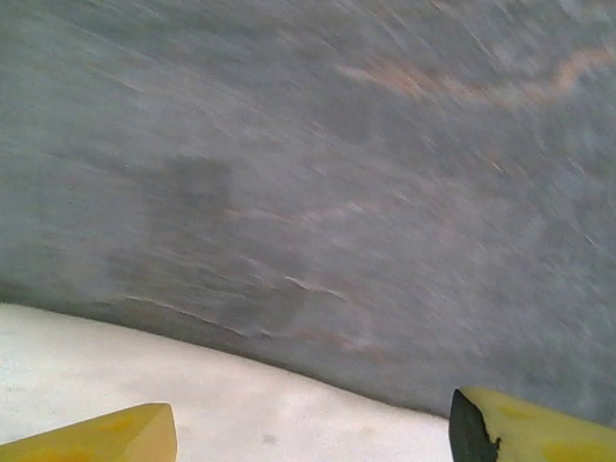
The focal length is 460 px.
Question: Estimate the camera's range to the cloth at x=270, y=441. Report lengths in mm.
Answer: 170 mm

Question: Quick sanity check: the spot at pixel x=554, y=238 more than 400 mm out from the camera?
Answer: no

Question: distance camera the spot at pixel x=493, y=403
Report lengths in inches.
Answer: 3.1 in

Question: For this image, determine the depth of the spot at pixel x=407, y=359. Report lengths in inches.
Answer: 7.2 in

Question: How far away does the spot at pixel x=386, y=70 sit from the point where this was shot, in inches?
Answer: 6.8 in

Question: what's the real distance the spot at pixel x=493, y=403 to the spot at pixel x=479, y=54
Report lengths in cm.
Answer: 14.6 cm

